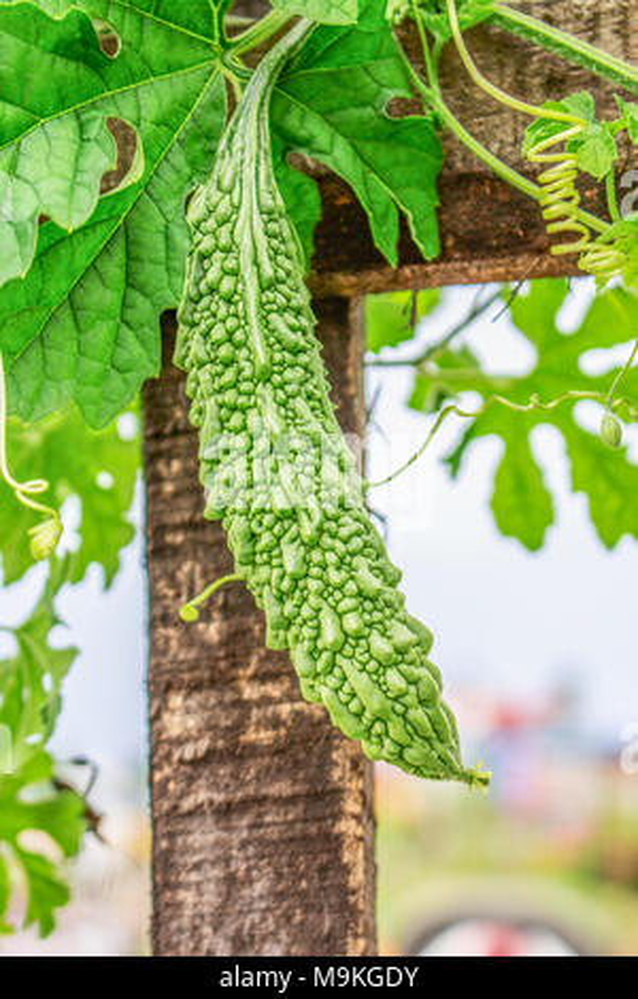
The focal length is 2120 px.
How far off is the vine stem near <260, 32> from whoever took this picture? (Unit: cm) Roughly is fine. 56 cm.
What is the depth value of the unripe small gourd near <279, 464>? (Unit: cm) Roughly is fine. 50 cm.
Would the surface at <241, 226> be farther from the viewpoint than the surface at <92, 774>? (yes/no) No.
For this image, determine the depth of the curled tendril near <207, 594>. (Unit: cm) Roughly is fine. 55 cm.
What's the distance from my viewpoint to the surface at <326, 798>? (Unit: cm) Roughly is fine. 60 cm.
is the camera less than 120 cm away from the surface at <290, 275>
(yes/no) Yes.
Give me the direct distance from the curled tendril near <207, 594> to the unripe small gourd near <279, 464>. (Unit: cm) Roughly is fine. 6 cm.
